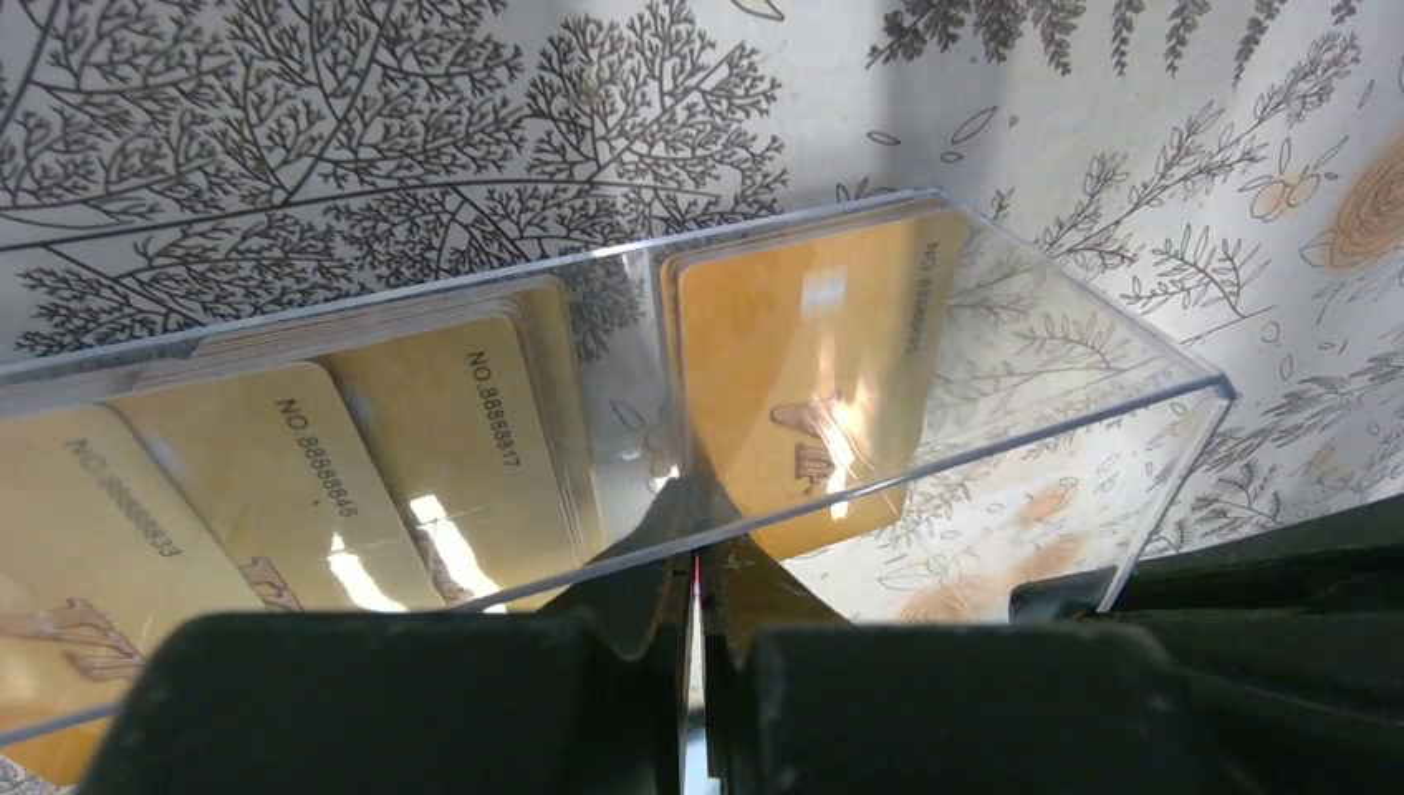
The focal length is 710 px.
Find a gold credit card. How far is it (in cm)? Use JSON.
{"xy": [250, 438], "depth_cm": 10.7}
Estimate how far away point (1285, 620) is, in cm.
9.2
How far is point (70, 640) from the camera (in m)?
0.114
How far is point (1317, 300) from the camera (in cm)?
19.8
